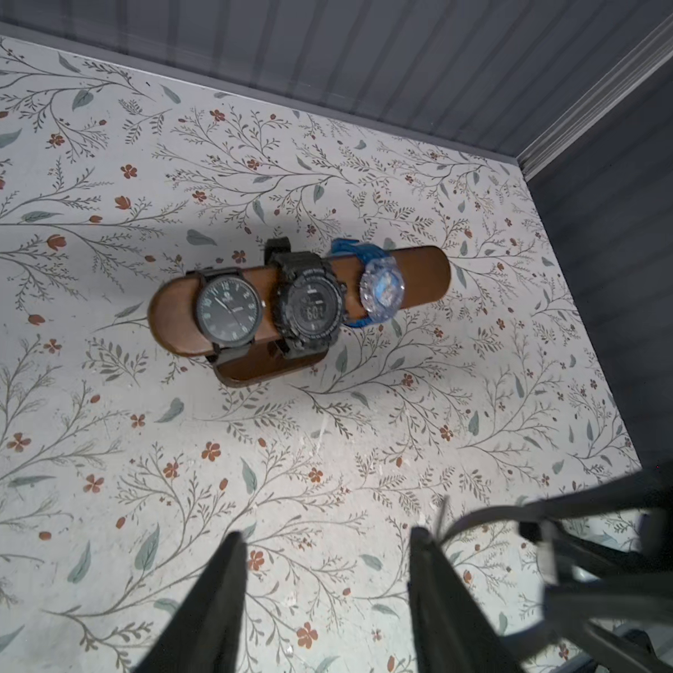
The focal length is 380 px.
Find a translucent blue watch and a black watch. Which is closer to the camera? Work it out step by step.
Translucent blue watch: pixel (382, 286), depth ≈ 26.8 cm
Black watch: pixel (228, 309), depth ≈ 22.4 cm
Comparison: 22.4 < 26.8
Closer to the camera: black watch
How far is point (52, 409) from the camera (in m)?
0.303
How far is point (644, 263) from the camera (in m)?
0.626
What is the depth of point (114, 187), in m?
0.390
